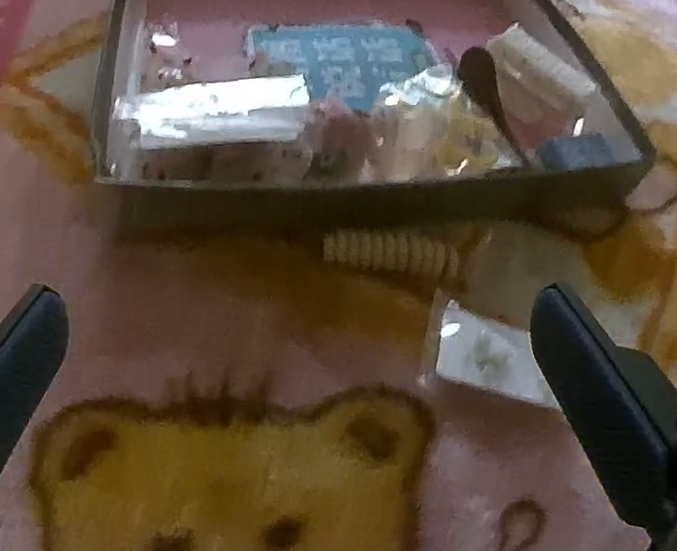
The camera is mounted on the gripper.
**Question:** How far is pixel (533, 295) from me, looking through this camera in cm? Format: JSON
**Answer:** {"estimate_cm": 27.5}

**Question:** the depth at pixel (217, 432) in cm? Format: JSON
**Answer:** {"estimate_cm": 21.2}

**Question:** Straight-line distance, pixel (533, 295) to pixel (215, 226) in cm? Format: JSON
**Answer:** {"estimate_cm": 15.7}

